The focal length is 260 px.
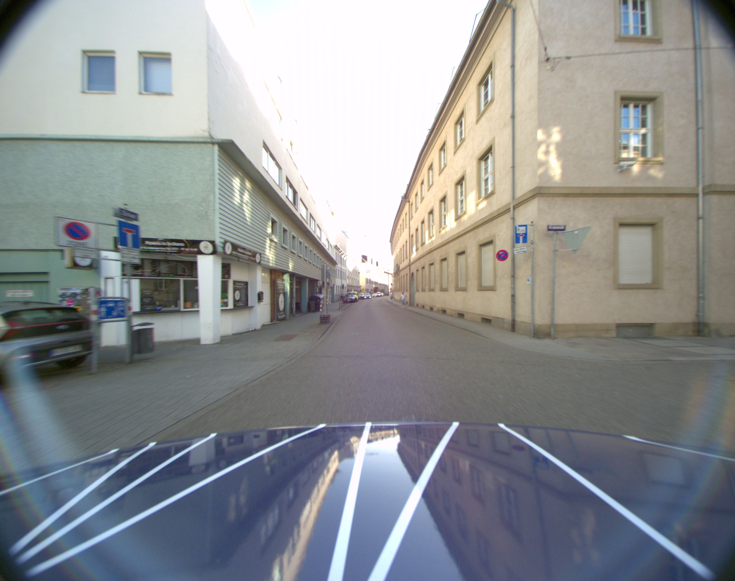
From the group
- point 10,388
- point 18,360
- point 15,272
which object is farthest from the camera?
point 15,272

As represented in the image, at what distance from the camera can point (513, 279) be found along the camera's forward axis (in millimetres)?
9694

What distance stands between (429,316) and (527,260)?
30.5 ft

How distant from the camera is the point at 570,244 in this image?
7795mm

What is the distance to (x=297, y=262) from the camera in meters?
17.7

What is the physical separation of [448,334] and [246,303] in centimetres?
889

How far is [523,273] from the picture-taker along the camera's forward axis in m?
9.23

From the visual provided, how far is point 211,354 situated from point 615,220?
13.5 metres

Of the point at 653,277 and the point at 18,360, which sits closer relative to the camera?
the point at 18,360

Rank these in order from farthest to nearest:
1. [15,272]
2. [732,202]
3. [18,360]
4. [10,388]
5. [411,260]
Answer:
[411,260] → [732,202] → [15,272] → [10,388] → [18,360]

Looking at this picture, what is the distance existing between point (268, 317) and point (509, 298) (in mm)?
11653

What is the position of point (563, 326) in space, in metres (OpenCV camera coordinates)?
(6.43, 1.11, 8.52)

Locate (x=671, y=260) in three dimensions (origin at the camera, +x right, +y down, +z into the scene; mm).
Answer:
(10140, -1089, 8664)

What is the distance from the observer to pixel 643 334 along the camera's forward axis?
28.9 ft

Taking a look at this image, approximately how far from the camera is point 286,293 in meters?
16.2

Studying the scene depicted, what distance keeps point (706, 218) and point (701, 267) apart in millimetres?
1614

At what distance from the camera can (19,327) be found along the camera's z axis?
181 inches

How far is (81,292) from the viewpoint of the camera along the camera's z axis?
7521 millimetres

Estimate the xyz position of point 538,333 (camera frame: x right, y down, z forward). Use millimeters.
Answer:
(5583, 1312, 8503)

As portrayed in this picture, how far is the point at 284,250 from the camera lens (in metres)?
14.9

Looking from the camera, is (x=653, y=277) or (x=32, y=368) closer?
(x=32, y=368)

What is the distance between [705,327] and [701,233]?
3.14m

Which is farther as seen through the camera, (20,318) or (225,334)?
(225,334)
